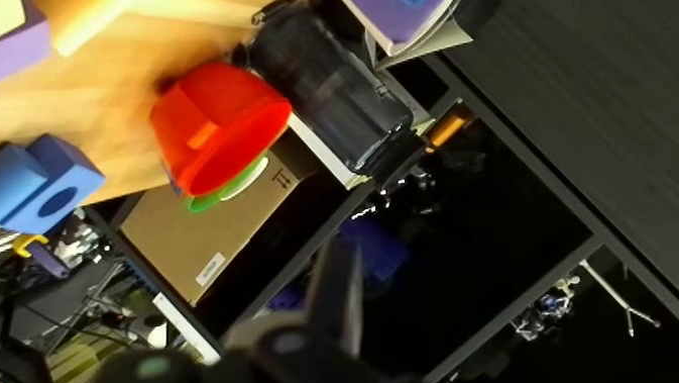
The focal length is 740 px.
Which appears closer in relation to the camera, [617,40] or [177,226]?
[617,40]

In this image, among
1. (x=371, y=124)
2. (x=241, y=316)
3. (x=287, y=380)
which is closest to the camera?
(x=287, y=380)

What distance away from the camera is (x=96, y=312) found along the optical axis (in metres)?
3.638

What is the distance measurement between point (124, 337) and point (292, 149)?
2273 millimetres

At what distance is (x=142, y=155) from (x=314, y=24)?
0.232 meters

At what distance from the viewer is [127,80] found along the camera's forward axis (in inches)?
26.39

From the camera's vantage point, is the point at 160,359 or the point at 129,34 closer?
the point at 160,359

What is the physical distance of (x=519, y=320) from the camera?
1.492 metres

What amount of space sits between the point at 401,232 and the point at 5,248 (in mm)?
923

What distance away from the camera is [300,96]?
2.618 feet

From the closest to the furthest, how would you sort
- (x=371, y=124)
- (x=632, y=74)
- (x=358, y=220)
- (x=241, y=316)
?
(x=371, y=124) → (x=632, y=74) → (x=358, y=220) → (x=241, y=316)

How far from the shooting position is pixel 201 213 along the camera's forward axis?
5.574 ft

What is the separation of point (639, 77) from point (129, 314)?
2.885 m

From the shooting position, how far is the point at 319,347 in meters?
0.115

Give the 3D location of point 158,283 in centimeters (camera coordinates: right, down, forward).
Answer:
(-41.7, 21.5, 180.4)

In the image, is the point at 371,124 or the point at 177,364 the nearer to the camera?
the point at 177,364

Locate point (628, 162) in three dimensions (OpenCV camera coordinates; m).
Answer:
(0.502, -0.051, 1.240)

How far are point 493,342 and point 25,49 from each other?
4.244ft

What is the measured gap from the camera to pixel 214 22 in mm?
702

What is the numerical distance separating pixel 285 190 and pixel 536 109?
56.8cm

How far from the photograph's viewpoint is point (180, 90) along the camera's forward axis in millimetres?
702

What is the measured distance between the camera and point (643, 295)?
1353 mm

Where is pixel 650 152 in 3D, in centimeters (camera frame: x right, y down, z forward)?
(53.4, -6.8, 122.0)
